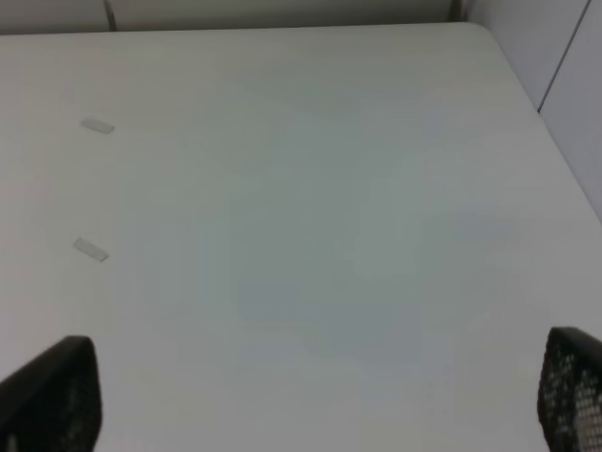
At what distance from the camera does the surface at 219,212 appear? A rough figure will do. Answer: Looks like 19 in.
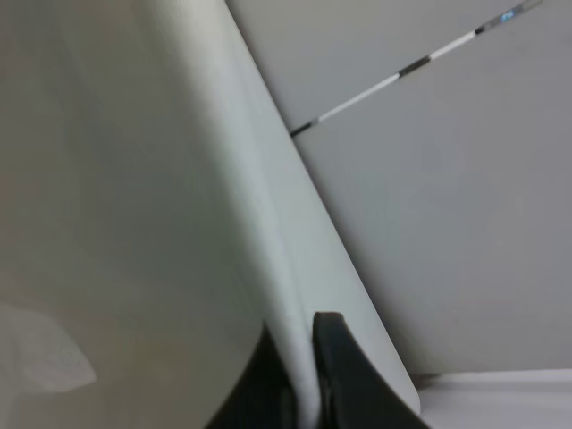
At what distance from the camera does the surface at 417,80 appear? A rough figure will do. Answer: Looks like 25 in.
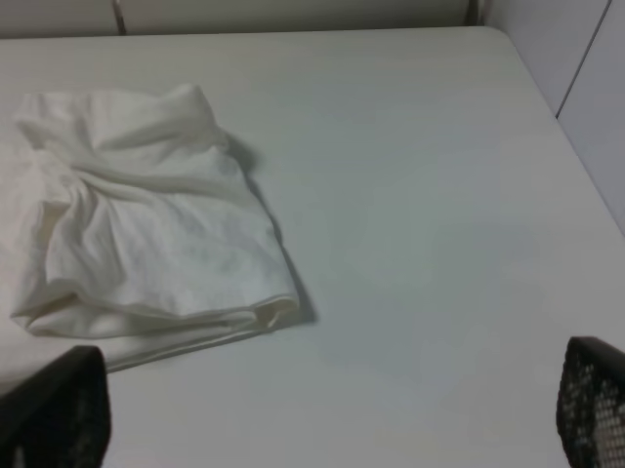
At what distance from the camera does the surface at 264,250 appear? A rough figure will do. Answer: Looks like 18 in.
